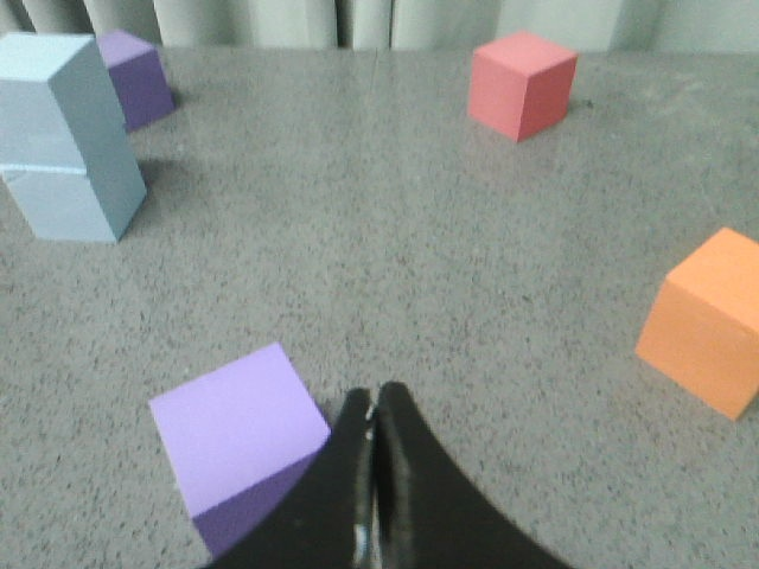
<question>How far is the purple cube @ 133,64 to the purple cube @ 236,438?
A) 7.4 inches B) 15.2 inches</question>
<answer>B) 15.2 inches</answer>
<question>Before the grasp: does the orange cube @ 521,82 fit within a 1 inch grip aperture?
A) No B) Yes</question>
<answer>A) No</answer>
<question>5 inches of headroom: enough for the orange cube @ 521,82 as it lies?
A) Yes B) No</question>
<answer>A) Yes</answer>
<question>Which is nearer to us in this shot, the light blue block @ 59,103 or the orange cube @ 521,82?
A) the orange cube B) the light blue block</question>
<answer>B) the light blue block</answer>
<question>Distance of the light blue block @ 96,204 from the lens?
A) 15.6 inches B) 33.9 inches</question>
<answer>A) 15.6 inches</answer>
